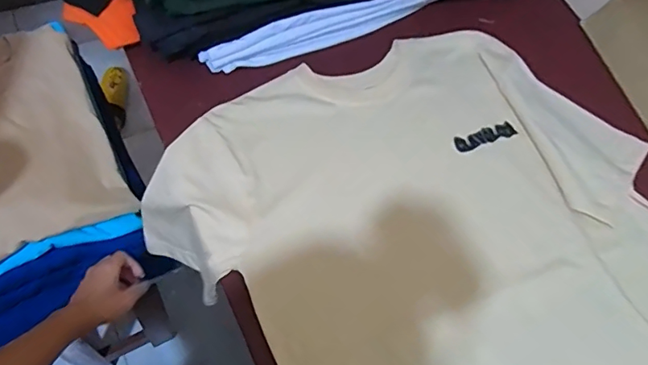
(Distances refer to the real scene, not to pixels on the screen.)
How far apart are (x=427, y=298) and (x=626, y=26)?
19.50 inches

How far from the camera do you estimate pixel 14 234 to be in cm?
55.2

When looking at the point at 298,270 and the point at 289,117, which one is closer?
the point at 298,270

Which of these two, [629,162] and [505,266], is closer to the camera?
[505,266]

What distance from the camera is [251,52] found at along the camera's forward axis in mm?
671

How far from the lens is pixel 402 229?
59.8 cm

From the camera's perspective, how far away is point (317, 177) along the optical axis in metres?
0.612

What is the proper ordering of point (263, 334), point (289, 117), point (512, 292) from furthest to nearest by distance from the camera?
point (289, 117) > point (512, 292) > point (263, 334)

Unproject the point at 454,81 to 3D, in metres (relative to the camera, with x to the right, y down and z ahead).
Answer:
(0.170, -0.131, 0.733)

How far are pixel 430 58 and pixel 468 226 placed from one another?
0.254 metres

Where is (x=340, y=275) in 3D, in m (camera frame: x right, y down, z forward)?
(0.016, 0.106, 0.570)

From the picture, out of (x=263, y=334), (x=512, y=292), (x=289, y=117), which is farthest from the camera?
(x=289, y=117)

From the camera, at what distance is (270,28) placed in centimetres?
66.8

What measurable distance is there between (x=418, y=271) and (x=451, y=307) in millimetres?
52

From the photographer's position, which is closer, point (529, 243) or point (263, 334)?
point (263, 334)

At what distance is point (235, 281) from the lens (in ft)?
1.757

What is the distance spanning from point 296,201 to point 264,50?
218 mm

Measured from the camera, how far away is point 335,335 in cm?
54.8

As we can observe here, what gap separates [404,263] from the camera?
0.586m

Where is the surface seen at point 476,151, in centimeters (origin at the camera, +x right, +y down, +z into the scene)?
(18.9, -3.5, 68.3)

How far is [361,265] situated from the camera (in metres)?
0.579

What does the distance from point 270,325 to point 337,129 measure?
26.3cm

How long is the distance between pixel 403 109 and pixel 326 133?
0.114m
